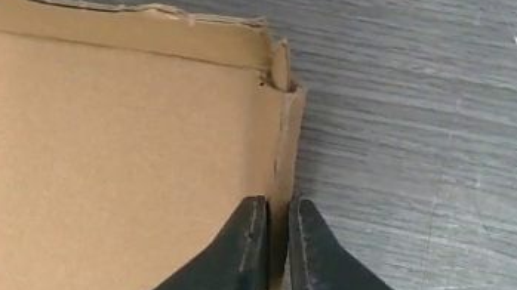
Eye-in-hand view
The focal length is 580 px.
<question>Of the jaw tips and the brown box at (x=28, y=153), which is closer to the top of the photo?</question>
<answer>the brown box at (x=28, y=153)</answer>
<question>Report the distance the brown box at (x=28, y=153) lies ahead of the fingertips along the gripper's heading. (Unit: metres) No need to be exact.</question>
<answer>roughly 0.04 m</answer>
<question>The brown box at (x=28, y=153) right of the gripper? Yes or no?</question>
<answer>no</answer>
